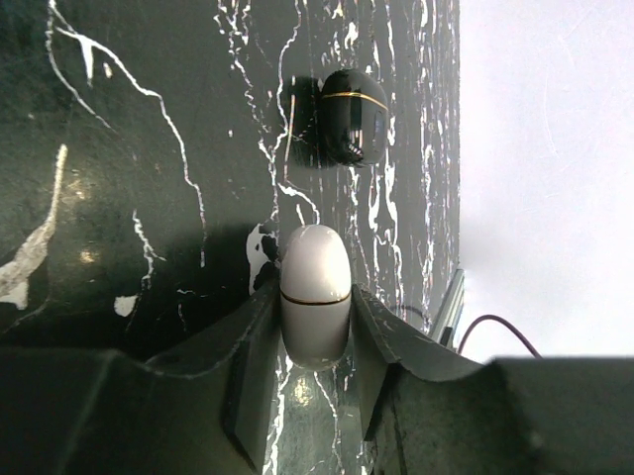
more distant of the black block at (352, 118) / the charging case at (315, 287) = The black block.
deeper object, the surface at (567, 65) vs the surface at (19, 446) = The surface at (567, 65).
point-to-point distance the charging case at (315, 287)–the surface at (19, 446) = 9 cm.
